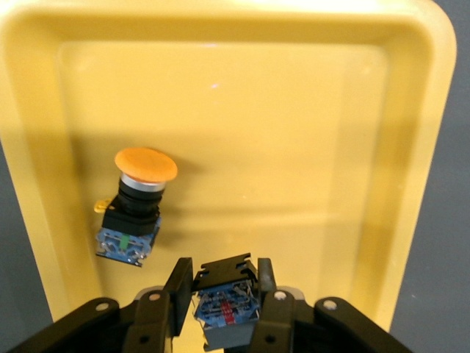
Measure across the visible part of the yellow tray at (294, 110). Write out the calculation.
Actual size ≈ 26.3 cm
Opposite edges: (8, 163), (429, 163)
Size in pixels = 429 − 8 = 421 px
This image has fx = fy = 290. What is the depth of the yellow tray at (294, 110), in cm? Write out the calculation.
Distance = focal length × actual size ÷ size in pixels = 290 × 26.3 ÷ 421 = 18.1 cm
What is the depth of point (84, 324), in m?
0.098
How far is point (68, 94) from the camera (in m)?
0.182
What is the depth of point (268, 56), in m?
0.183
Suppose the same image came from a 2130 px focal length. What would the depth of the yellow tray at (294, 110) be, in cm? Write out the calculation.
Distance = focal length × actual size ÷ size in pixels = 2130 × 26.3 ÷ 421 = 133.1 cm
